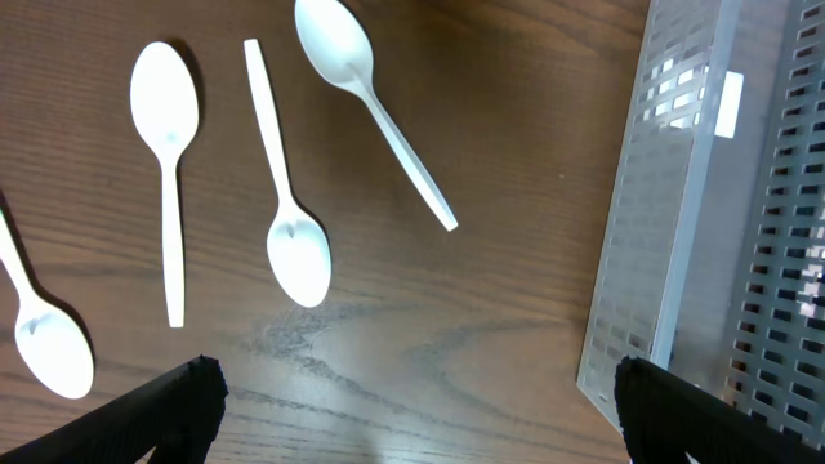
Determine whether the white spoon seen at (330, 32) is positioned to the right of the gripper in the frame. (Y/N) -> N
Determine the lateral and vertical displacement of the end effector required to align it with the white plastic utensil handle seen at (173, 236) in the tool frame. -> left by 15 centimetres / down by 4 centimetres
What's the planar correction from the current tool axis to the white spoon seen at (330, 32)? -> left by 5 centimetres / up by 7 centimetres
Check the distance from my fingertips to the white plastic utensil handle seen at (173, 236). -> 22 centimetres
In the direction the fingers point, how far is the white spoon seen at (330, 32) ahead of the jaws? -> 21 centimetres
